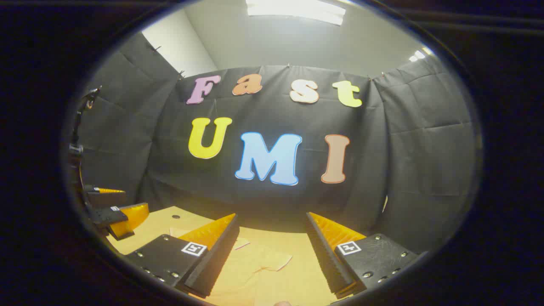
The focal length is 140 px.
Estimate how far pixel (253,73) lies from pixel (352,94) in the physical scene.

75.3 centimetres

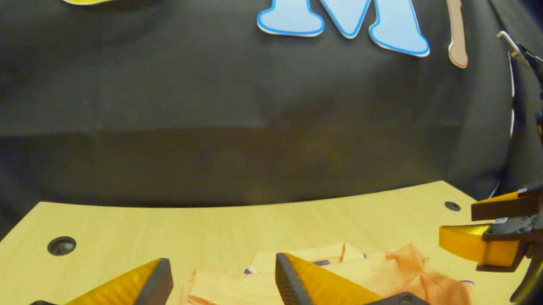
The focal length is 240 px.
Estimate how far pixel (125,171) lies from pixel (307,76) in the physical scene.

40.2 centimetres

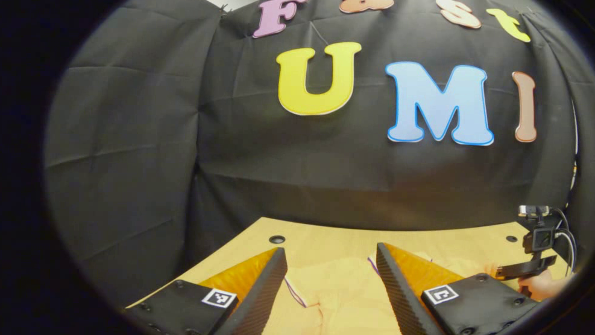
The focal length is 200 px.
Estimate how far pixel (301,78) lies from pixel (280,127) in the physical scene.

25.5 centimetres

